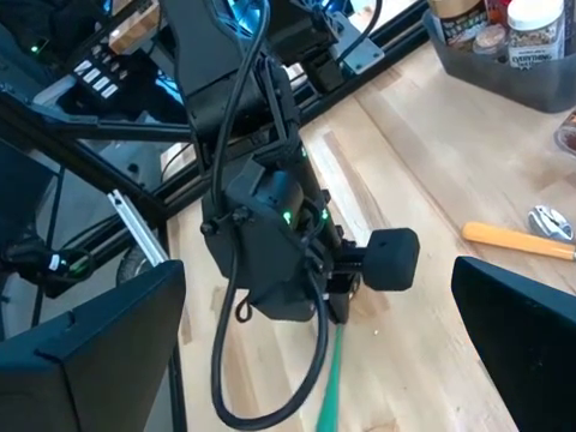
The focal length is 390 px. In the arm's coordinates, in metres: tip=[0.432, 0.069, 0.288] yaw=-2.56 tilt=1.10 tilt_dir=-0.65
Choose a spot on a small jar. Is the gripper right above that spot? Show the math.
Small jar: pixel (545, 22)
Spot straight below the gripper: (507, 422)
Offset right in the picture: about 0.141 m
Offset up in the picture: about 0.305 m
Picture right, in the arm's axes = (cos(yaw), sin(yaw)) = (cos(-2.56), sin(-2.56)) = (-0.836, -0.549)
Picture up, in the arm's axes = (-sin(yaw), cos(yaw)) = (0.549, -0.836)
Move = offset right * picture right + offset up * picture up = 0.141 * (-0.836, -0.549) + 0.305 * (0.549, -0.836) = (0.050, -0.332) m
Target = tip + move = (0.432, 0.069) + (0.050, -0.332) = (0.482, -0.263) m
Length of the move = sqrt(0.050^2 + (-0.332)^2) = 0.336 m
Lined up (within 0.02 m)? 0.336 >= 0.02, so no
